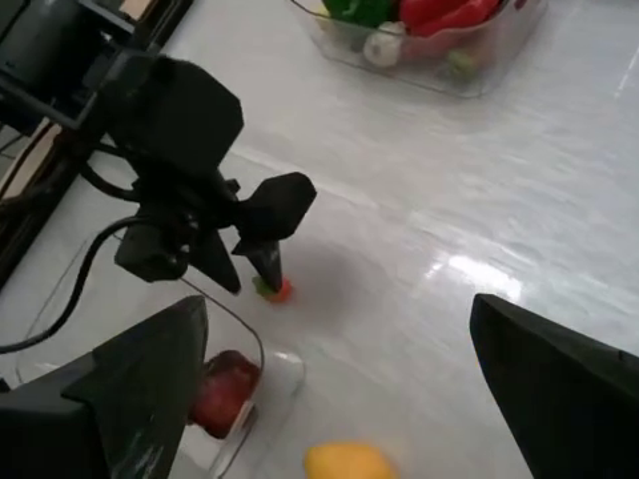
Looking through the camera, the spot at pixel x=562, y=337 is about 8.1 cm away.
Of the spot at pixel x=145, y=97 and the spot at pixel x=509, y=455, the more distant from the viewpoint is the spot at pixel x=509, y=455.
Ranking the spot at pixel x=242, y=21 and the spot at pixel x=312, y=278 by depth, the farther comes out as the spot at pixel x=242, y=21.
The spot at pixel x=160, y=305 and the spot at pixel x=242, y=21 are 44.7 cm apart.
